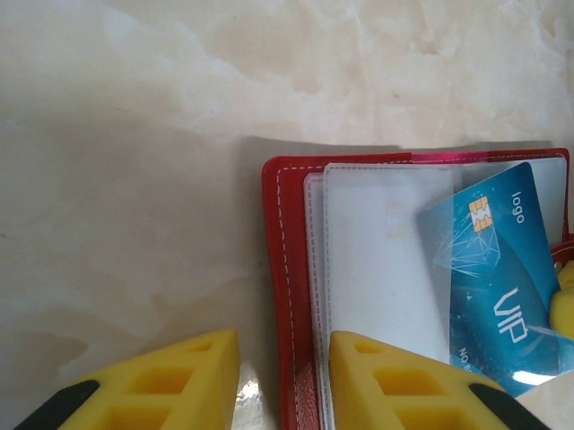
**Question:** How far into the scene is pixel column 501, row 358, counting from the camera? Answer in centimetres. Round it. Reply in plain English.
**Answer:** The depth of pixel column 501, row 358 is 13 cm.

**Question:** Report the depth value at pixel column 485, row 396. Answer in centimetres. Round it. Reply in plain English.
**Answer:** Looking through the camera, pixel column 485, row 396 is about 6 cm away.

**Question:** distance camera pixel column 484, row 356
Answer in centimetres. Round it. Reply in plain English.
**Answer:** The camera is separated from pixel column 484, row 356 by 13 cm.

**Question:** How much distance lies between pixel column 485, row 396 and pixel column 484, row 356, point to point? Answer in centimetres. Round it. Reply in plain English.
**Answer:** Going straight from pixel column 485, row 396 to pixel column 484, row 356 covers 8 cm.

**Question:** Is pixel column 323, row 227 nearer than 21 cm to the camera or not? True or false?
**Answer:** True

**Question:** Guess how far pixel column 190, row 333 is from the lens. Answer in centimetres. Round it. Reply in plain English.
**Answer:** The distance between the lens and pixel column 190, row 333 is 9 cm.

